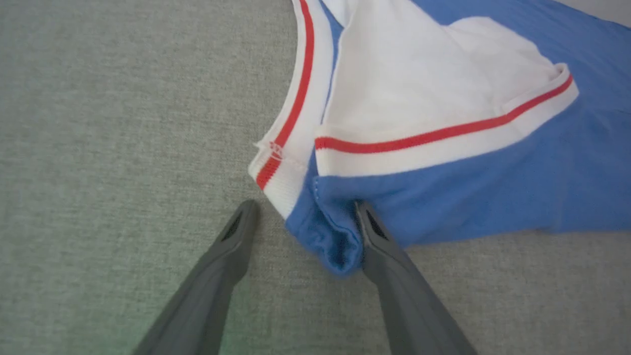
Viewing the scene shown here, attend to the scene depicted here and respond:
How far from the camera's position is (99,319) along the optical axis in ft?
0.26

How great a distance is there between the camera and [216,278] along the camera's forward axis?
6.7 cm

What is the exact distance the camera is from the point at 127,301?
8.1 cm

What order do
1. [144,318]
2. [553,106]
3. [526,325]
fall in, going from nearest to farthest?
[144,318], [526,325], [553,106]

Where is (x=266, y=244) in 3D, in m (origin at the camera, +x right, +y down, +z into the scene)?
(-0.019, 0.027, 0.096)

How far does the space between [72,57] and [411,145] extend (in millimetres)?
165

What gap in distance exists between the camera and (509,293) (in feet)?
0.35

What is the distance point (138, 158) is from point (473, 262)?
0.501 feet

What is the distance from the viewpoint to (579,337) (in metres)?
0.10

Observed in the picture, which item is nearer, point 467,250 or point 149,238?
point 149,238

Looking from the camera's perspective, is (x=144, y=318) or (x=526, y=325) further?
(x=526, y=325)

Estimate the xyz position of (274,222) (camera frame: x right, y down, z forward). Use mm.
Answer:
(-17, 18, 99)

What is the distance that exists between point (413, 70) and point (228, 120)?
0.09 meters

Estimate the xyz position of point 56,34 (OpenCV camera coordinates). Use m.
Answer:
(-0.131, -0.073, 0.118)

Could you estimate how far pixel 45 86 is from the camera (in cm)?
10.5

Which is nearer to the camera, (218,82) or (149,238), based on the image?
(149,238)

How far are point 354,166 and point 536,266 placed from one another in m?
0.10

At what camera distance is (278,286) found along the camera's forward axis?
0.09 meters

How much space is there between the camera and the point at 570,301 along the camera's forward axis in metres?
0.11

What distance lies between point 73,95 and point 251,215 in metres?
0.10

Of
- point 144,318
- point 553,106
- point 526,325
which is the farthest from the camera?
point 553,106

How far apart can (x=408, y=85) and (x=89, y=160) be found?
145 millimetres

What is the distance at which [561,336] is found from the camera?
104 millimetres
